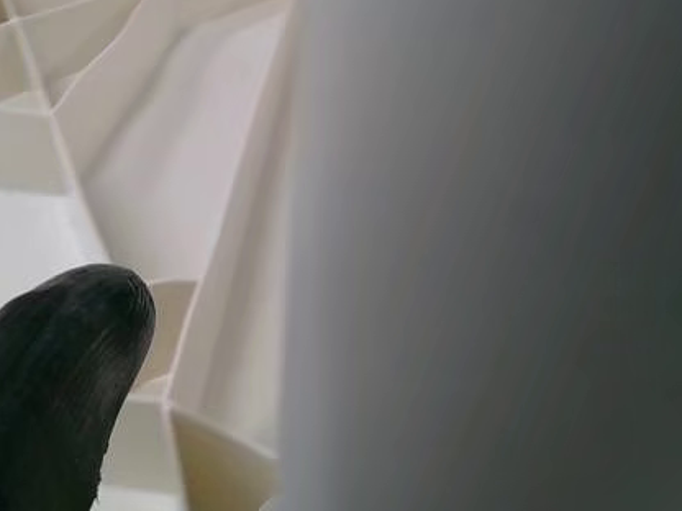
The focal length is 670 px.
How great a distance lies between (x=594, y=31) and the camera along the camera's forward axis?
91 mm

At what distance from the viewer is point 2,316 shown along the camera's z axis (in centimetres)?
7.5

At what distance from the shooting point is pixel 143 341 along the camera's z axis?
0.085 metres

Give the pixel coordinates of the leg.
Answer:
(533,239)

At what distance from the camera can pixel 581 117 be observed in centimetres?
9.4

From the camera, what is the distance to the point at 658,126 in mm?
89

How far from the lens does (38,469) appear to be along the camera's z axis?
0.205ft

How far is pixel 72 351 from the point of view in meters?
0.072

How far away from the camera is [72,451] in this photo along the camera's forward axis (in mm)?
68
